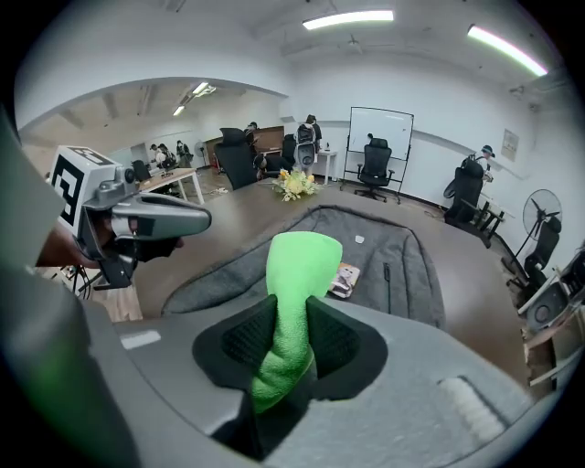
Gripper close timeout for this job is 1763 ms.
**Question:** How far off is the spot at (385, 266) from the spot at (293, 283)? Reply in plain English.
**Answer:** Straight-line distance, the spot at (293, 283) to the spot at (385, 266): 20.4 centimetres.

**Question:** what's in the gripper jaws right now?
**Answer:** The jaws are holding a bright green, soft-looking item.

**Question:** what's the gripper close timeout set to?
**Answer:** 1763 ms

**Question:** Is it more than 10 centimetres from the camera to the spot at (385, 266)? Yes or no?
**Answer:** Yes.

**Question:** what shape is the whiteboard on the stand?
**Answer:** The whiteboard is rectangular.

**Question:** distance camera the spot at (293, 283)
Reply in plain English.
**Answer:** In this image, the depth of the spot at (293, 283) is roughly 9.7 centimetres.

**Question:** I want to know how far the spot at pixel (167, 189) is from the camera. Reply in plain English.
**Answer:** The picture puts the spot at pixel (167, 189) at a depth of 252.7 centimetres.

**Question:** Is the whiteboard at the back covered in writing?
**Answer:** No, the whiteboard looks blank.

